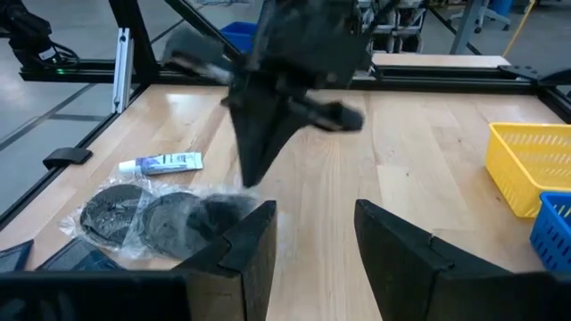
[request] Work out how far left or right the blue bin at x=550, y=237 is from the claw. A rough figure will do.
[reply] For the blue bin at x=550, y=237: 22 centimeters to the right.
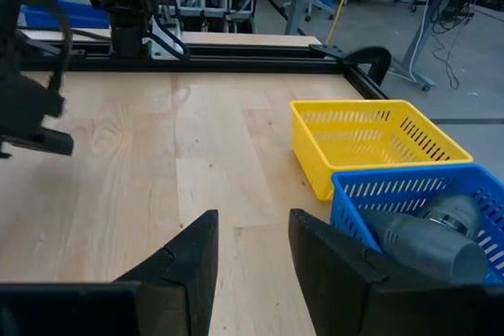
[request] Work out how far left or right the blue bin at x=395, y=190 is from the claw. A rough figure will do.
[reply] For the blue bin at x=395, y=190: 15 centimeters to the right.
